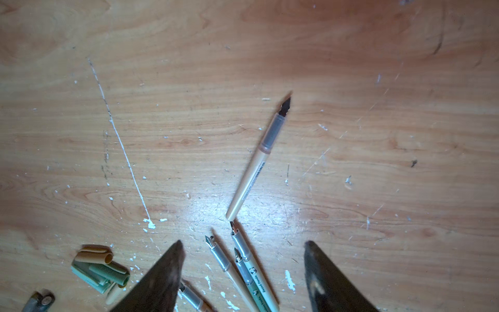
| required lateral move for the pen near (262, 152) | right |
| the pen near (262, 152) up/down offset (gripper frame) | 2.1 cm up |
